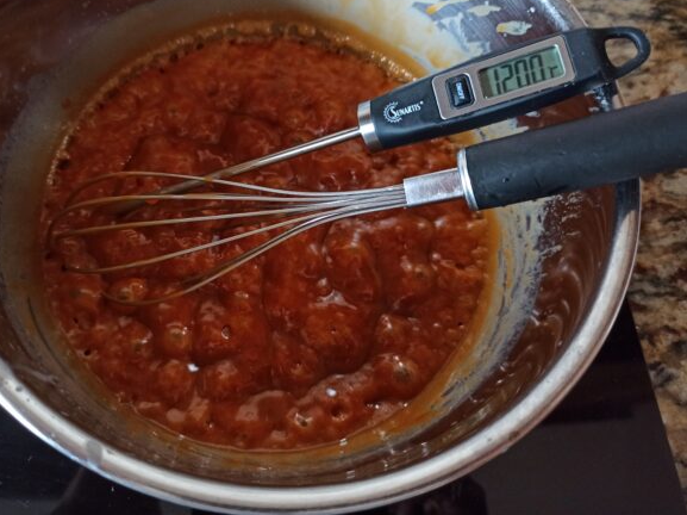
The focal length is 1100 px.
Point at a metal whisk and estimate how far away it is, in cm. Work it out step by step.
Pixel: (243, 212)
Edge pixels: (50, 234), (461, 191)
Size in pixels = √((461 − 50)² + (234 − 191)²) = 413 px
Real size ≈ 13.1 cm
Depth = focal length × real size / size in pixels = 1100 × 13.1 / 413 = 34.9 cm
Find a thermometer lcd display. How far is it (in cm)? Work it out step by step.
Pixel: (522, 72)
Edge pixels: (480, 86), (561, 59)
Size in pixels = √((561 − 480)² + (86 − 59)²) = 85 px
Real size ≈ 2.5 cm
Depth = focal length × real size / size in pixels = 1100 × 2.5 / 85 = 32.4 cm
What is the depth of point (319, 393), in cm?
34.5
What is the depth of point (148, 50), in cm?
40.6
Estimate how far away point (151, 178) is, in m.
0.374
